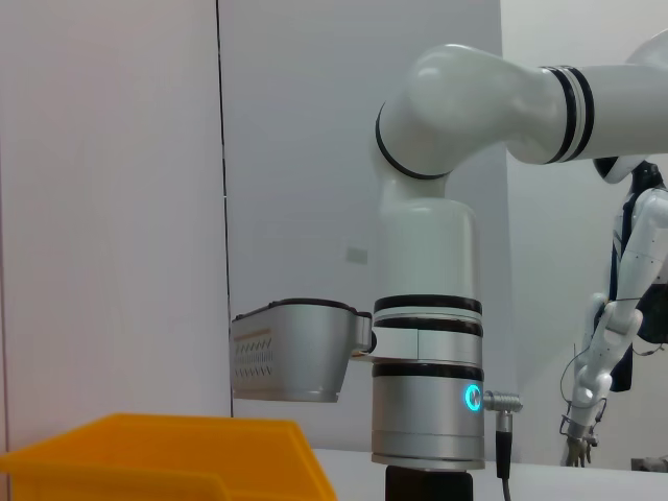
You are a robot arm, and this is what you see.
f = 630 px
Question: Need the camera-distance difference: the spot at (577, 320) minus the spot at (372, 267). (Unit: m) Number only.
Answer: 1.325

Question: need distance the spot at (193, 289) to the spot at (73, 471)
(Unit: m) Number only.
Answer: 0.410

Question: Could you work out the distance between the spot at (636, 29) and the spot at (635, 288)? (Unit: m) Number only.
Answer: 0.959

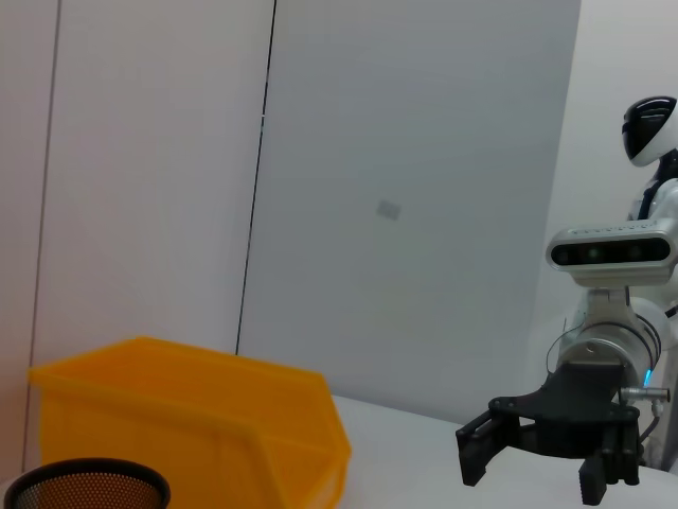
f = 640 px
Question: Need the camera-distance difference: the spot at (269, 238) minus the spot at (67, 210). (Unit: m) Number only.
Answer: 0.341

Question: need distance the spot at (67, 210) to the spot at (269, 238)
(Unit: m) Number only.
Answer: 0.370

Question: Could you work out the distance between the spot at (352, 327) and the spot at (305, 323)? (Unit: m) Number only.
Answer: 0.068

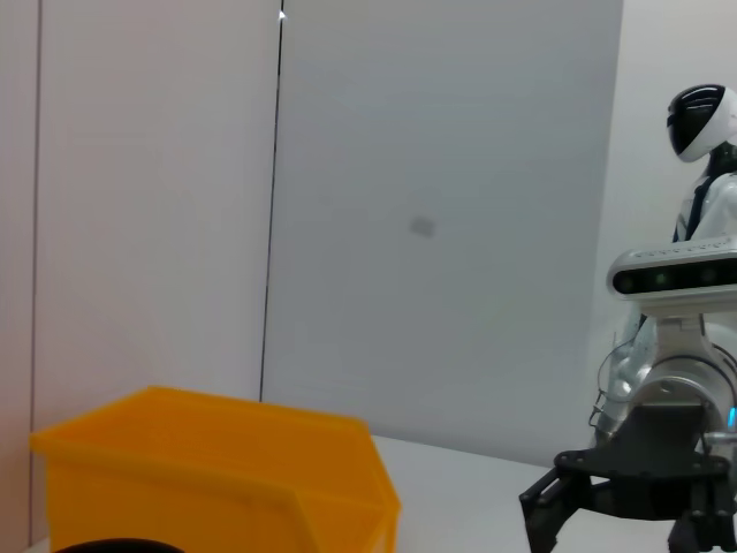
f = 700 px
Question: need distance the spot at (273, 509) to the spot at (103, 469)
(Unit: m) Number only.
Answer: 0.115

Question: Could you work out the distance between the spot at (52, 95) and the spot at (101, 136)? (Unit: m) Number only.
Answer: 0.061

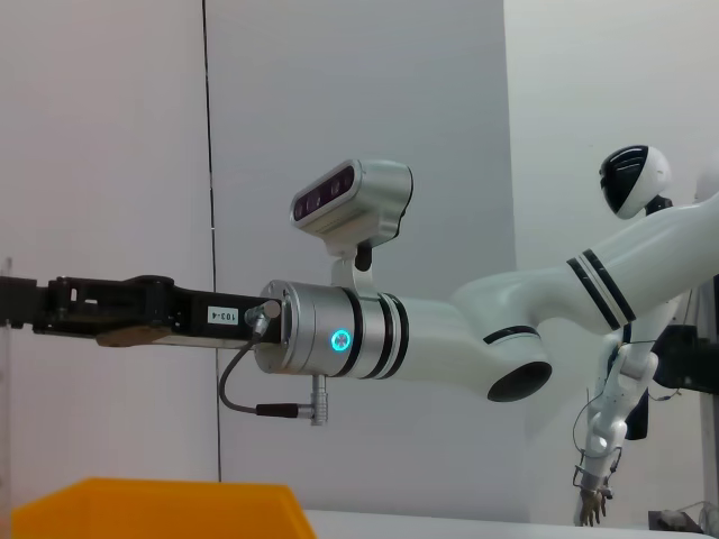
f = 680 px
Question: need distance the spot at (588, 238) to the spot at (481, 460)
(Unit: m) Number only.
Answer: 1.571

Question: Could you work out the distance between the spot at (434, 113) and the spot at (176, 423)? (Unit: m) Number only.
Answer: 0.491

